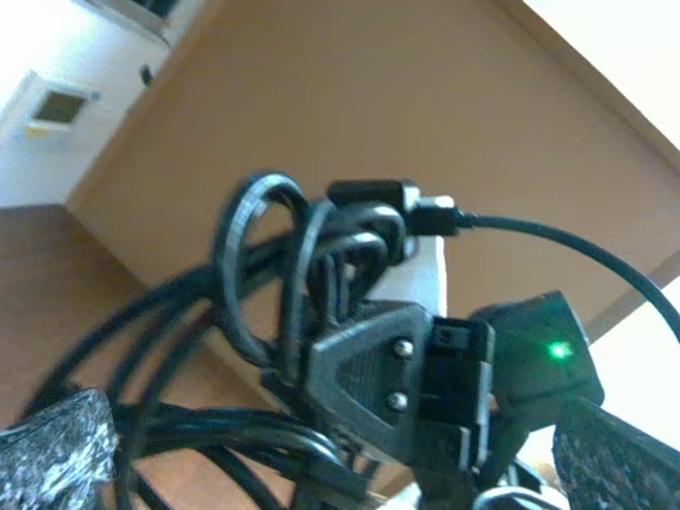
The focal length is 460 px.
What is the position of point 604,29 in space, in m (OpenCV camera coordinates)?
(0.412, -0.353, 0.710)

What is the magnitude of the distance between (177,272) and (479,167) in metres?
0.586

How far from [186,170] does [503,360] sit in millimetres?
739

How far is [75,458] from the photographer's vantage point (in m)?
0.081

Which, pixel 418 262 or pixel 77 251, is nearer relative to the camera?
pixel 418 262

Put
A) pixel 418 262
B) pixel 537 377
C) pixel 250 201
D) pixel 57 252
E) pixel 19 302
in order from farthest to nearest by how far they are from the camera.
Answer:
pixel 57 252, pixel 19 302, pixel 537 377, pixel 418 262, pixel 250 201

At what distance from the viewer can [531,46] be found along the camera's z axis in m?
0.719

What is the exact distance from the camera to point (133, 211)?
34.98 inches

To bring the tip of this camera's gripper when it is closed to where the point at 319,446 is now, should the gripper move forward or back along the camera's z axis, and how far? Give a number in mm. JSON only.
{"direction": "forward", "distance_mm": 56}

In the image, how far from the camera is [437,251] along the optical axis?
23.6 centimetres

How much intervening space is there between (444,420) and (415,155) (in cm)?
63.1

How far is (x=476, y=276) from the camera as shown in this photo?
2.562 feet

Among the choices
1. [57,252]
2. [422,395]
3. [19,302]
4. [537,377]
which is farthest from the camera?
[57,252]

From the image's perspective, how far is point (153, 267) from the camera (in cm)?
89.5

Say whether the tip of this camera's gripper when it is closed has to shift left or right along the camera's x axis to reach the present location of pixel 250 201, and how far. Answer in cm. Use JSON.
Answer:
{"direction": "left", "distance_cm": 2.2}

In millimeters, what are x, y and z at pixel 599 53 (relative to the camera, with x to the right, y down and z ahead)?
(407, -316, 713)

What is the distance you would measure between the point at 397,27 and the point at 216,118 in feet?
1.158

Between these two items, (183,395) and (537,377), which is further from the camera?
(183,395)

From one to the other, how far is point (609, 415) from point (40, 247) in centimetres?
87.5

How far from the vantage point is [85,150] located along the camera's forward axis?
2.720ft

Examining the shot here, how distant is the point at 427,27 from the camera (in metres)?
0.747

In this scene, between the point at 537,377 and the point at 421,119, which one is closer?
the point at 537,377

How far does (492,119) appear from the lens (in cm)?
74.4

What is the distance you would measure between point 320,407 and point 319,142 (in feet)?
2.298

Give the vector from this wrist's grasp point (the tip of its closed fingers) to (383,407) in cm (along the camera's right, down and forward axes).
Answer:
(1.8, 2.7, 8.9)

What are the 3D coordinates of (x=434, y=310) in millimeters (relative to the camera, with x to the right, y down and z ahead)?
(48, 29, 235)

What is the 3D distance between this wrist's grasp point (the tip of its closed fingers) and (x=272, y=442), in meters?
0.058
